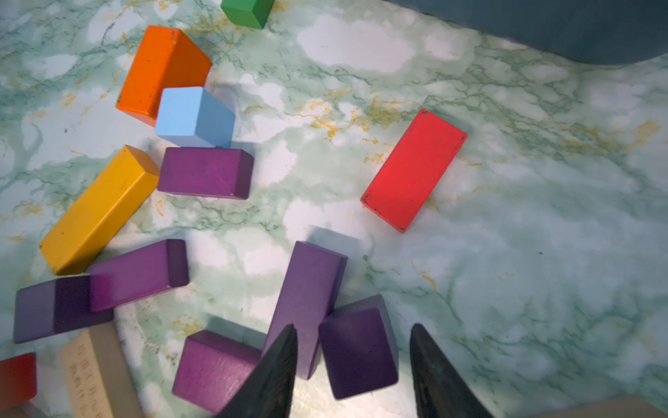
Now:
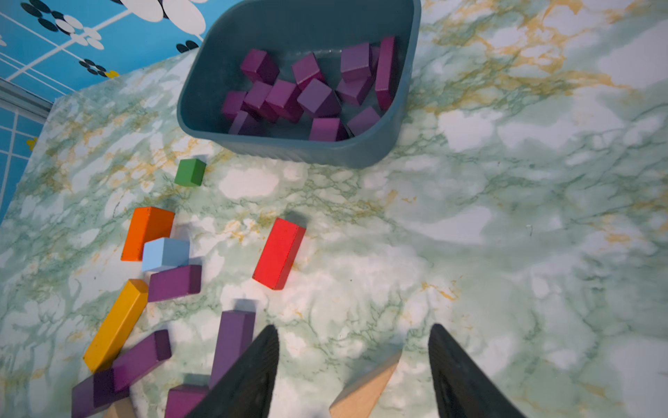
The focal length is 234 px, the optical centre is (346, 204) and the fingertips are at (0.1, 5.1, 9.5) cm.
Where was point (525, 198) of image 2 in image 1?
out of view
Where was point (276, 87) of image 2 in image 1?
out of view
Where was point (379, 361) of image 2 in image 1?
[579, 398]
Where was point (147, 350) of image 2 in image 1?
[150, 264]
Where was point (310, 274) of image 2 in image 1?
[460, 223]
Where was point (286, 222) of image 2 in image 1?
[443, 124]
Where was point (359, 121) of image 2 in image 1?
out of view
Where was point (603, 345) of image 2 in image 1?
out of view
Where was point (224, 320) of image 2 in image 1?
[298, 256]
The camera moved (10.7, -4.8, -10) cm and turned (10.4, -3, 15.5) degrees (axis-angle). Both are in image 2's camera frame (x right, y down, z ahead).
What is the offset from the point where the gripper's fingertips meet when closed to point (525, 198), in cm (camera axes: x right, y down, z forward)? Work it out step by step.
Same point in image 1: out of view, so can't triangulate
Depth: about 19.1 cm
Right of the camera = (x - centre x) * depth / focal length = (525 - 346) * 19.1 / 234 = 14.6 cm
Down from the camera = (y - centre y) * depth / focal length = (198 - 204) * 19.1 / 234 = -0.5 cm
Offset = (right, down, depth) - fingertips = (14.6, -0.5, 19.1) - (0.1, 5.1, 9.5) = (14.5, -5.6, 9.6) cm
Would closing now pinch that exact spot? no
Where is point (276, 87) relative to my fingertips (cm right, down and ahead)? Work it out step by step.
Same point in image 1: out of view, so can't triangulate
Depth: about 26.1 cm
Right of the camera: about -7.8 cm
Down from the camera: about -12.2 cm
Offset = (right, down, depth) - fingertips = (-7.8, -12.2, 26.1) - (0.1, 5.1, 9.5) = (-7.9, -17.3, 16.6) cm
Would closing now pinch that exact spot? no
